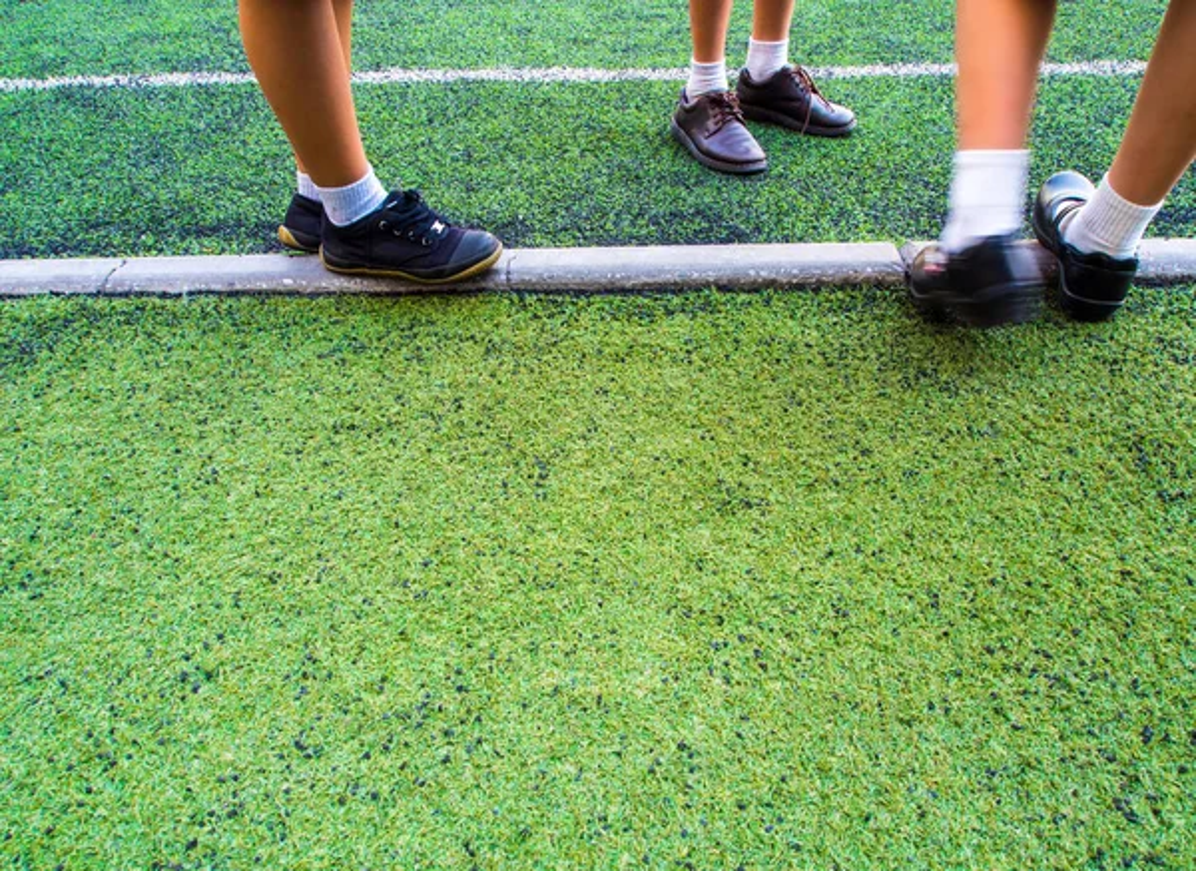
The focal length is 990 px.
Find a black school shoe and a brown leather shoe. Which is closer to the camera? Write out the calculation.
Black school shoe: pixel (407, 244), depth: about 132.1 cm
Brown leather shoe: pixel (792, 102), depth: about 161.8 cm
Compare the depths: 132.1 < 161.8
Answer: black school shoe
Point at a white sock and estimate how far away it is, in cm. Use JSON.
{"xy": [985, 196], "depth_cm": 104.4}
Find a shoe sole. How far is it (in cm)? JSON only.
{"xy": [411, 276], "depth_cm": 133.1}
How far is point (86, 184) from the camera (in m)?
1.578
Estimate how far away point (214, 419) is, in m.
1.165
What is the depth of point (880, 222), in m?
1.422
